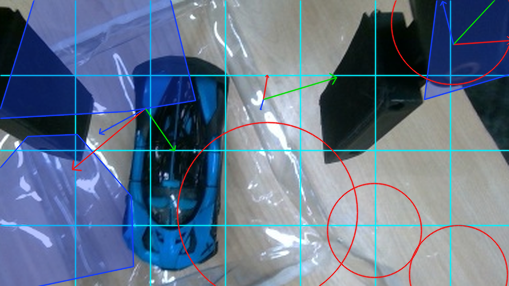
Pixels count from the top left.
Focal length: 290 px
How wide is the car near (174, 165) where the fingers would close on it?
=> 6.3 cm.
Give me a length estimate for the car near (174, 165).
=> 15.1 cm.
